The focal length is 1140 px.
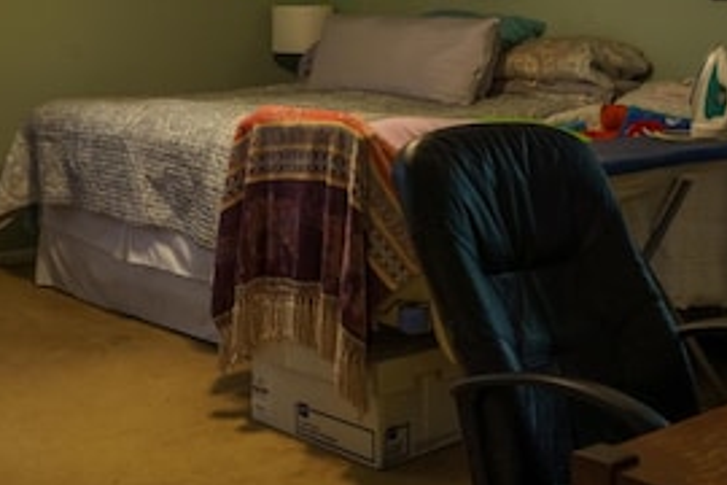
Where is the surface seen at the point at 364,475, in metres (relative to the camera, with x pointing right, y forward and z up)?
(0.00, 2.96, -0.60)

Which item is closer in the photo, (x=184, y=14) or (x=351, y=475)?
(x=351, y=475)

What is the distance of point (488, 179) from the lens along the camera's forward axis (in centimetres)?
184

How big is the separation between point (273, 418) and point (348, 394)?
0.46m

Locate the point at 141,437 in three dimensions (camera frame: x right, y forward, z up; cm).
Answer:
(-62, 318, -55)

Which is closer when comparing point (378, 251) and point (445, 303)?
point (445, 303)

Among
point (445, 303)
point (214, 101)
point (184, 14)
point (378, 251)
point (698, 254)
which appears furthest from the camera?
point (184, 14)

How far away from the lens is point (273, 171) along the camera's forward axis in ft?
9.81

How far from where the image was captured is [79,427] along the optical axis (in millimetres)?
3247

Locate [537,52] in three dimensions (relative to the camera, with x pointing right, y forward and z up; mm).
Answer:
(713, 4764, 787)

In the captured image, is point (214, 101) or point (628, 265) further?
point (214, 101)

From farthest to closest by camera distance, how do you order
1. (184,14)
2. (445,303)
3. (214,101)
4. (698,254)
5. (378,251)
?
(184,14), (214,101), (698,254), (378,251), (445,303)

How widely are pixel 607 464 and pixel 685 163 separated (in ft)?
6.86

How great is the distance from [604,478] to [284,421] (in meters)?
2.17

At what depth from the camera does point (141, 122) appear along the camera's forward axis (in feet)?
13.6

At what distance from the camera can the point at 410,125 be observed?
297 centimetres

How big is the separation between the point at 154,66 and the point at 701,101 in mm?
3041

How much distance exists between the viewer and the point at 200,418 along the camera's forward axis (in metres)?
3.33

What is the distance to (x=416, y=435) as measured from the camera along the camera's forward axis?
10.1 ft

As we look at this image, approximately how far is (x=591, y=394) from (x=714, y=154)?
71.1 inches

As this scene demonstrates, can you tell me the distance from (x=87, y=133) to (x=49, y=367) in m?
1.04

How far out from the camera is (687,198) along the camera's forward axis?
3661mm

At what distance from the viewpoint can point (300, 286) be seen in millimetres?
2962
